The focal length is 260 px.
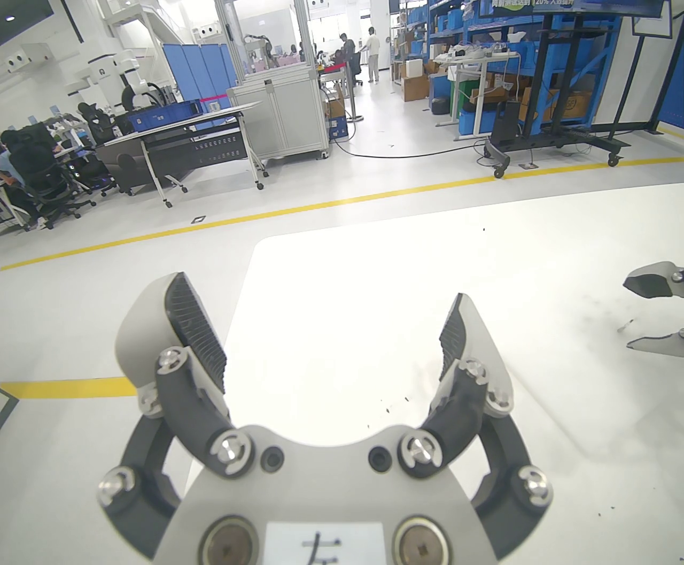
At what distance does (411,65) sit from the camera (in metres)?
4.344

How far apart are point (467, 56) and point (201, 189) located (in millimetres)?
3035

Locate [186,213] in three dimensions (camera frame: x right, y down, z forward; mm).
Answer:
(-1435, -689, 2469)

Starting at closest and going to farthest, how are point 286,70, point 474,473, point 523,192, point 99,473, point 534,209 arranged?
point 474,473 < point 534,209 < point 99,473 < point 523,192 < point 286,70

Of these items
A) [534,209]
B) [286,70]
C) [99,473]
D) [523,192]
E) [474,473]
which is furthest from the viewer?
[286,70]

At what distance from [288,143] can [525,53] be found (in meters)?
2.381

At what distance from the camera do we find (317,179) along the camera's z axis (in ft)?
8.263

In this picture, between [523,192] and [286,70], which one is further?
[286,70]

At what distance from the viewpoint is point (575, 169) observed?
184.1cm

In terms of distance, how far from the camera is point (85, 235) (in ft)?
8.425

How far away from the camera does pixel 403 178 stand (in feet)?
7.310

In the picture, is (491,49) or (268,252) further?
(491,49)

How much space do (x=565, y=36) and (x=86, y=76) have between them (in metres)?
4.825

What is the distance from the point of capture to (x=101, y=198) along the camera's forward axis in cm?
341.2

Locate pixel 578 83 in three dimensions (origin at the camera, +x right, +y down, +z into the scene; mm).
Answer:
(2220, -1800, 2032)

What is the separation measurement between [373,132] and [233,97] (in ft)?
5.821

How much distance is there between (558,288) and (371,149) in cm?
301.3

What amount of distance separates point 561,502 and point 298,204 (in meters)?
2.243

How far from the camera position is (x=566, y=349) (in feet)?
0.889

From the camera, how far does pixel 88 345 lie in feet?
4.674

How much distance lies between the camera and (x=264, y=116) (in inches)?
103.81

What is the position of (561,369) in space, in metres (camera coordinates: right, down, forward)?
(0.246, 0.092, 0.258)

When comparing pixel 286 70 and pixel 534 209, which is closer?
pixel 534 209
